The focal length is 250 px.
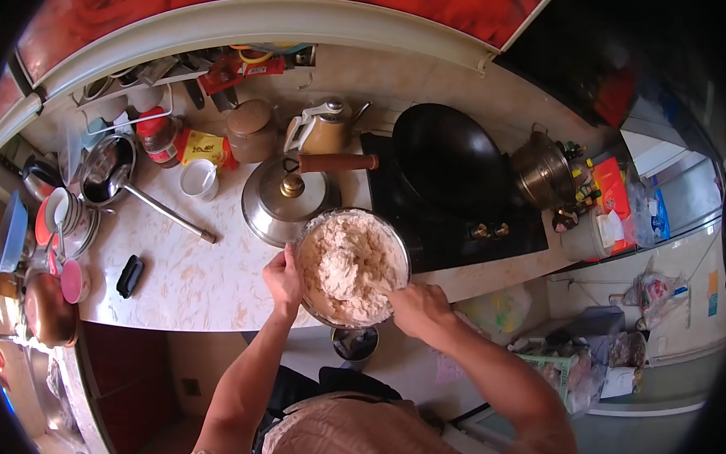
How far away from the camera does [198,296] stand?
1.533 feet

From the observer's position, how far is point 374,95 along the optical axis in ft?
2.03

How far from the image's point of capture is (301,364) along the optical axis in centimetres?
111.2

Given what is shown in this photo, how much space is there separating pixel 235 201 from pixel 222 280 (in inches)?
7.31

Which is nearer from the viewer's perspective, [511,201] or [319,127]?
[319,127]

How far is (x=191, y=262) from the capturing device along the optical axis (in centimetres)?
47.9

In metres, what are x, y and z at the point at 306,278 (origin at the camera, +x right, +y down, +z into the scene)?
(-0.108, 0.099, 0.469)

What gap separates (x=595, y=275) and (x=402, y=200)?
3.734 ft

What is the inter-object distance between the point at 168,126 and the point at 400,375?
130.9cm

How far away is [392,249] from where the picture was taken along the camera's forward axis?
1.766ft

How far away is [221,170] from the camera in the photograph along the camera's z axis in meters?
0.55

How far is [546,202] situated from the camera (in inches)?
22.71

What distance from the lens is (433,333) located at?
31.4 cm

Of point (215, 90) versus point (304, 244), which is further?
point (304, 244)

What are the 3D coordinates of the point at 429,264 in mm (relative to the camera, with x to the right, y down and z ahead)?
(202, 115, 755)

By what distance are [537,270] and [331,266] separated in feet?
2.20

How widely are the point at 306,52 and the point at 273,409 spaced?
693mm

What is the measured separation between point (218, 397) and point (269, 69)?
502mm

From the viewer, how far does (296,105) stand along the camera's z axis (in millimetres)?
614

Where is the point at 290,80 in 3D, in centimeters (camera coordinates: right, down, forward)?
(-18.1, -36.9, 54.4)

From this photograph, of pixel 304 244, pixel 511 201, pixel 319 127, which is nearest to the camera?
pixel 304 244

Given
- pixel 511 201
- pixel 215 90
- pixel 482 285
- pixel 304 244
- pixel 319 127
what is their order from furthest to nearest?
pixel 511 201 → pixel 482 285 → pixel 319 127 → pixel 304 244 → pixel 215 90

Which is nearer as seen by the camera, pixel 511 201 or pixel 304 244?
pixel 304 244
